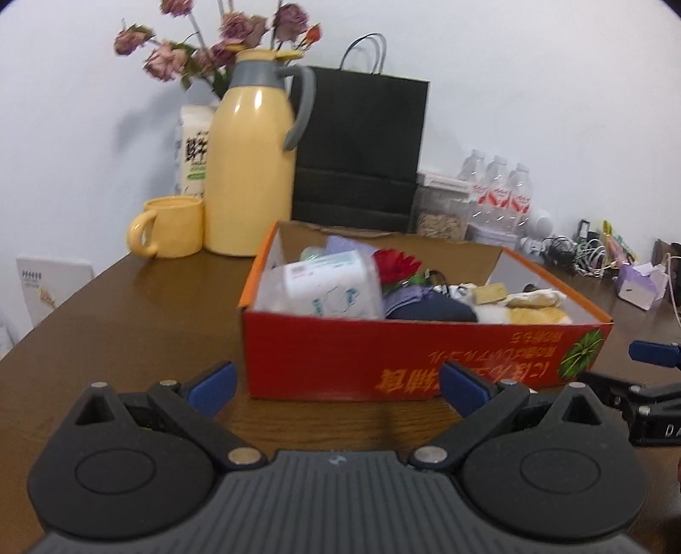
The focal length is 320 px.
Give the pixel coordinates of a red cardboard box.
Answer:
(383, 354)

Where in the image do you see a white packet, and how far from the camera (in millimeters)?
[328,283], 221 millimeters

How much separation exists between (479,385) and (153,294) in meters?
0.339

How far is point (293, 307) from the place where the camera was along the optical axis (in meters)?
0.218

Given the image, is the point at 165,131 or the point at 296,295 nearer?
the point at 296,295

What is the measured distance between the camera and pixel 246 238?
1.436 feet

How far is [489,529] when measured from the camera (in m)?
0.036

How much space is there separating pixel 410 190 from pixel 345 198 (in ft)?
0.396

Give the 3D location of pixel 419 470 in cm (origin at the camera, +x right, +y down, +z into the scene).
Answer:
(1.7, 3.8, 5.6)

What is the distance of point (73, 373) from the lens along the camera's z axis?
0.181 meters

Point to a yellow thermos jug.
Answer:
[251,170]

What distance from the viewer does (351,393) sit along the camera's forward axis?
20.6 centimetres

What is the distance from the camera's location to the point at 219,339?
10.34 inches

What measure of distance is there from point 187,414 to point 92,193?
0.868 m

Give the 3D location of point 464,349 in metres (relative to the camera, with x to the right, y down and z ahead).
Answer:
(0.084, 0.043, 0.198)

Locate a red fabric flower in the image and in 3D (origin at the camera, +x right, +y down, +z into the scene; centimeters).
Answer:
(398,264), at (5.0, -1.7, 26.3)

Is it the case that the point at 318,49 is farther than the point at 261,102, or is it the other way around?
the point at 318,49

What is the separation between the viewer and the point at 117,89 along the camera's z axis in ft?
1.733

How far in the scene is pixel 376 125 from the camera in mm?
519

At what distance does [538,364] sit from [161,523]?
26.8cm

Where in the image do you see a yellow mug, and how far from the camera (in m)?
(170, 232), 0.400 m

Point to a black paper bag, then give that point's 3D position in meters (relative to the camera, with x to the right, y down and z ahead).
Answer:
(362, 148), at (0.042, -0.245, 0.536)

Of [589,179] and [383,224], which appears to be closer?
[383,224]
